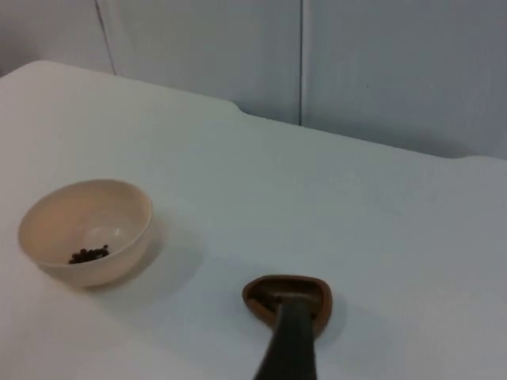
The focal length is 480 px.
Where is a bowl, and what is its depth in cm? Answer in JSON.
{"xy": [85, 229], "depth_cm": 60.5}
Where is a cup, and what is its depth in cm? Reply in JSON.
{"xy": [286, 294], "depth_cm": 52.2}
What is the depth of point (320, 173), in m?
0.697
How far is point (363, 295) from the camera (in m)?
0.526
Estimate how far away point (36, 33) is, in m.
0.997
